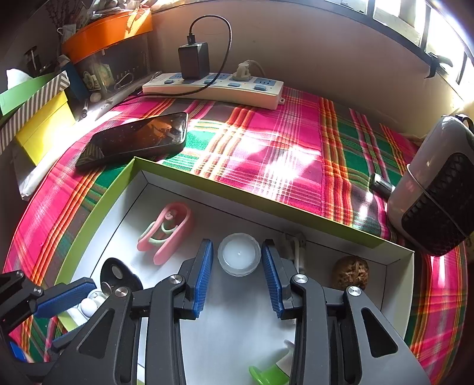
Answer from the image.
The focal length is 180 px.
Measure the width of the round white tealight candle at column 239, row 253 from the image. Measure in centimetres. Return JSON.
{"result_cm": 2.7}
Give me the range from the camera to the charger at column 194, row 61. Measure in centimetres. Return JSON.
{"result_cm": 23.0}
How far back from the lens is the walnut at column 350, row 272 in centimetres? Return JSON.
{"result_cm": 9.6}
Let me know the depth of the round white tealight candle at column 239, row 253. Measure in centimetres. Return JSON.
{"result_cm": 10.9}
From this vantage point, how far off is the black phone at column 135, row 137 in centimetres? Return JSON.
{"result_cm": 19.1}
